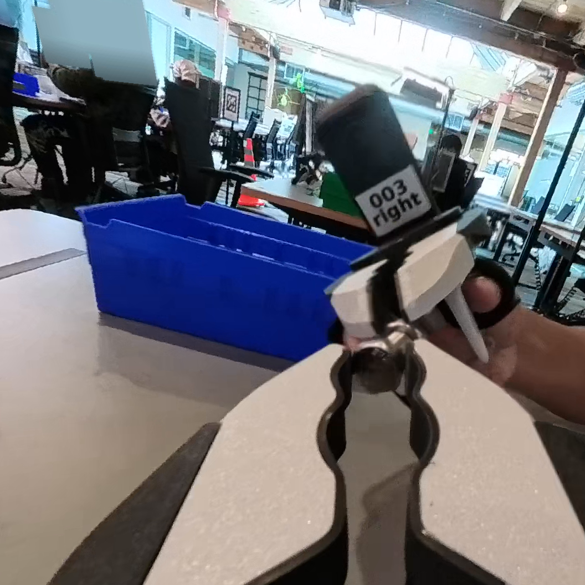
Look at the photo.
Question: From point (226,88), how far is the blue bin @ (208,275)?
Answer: about 5.46 metres

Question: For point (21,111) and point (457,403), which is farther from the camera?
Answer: point (21,111)

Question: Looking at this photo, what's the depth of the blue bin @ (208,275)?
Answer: about 0.47 metres

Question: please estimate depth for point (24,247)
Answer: about 0.67 metres

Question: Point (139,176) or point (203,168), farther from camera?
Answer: point (139,176)

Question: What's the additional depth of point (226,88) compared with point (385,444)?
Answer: about 5.15 metres

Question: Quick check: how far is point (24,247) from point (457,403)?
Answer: about 0.69 metres

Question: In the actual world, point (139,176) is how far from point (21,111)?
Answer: about 0.91 metres

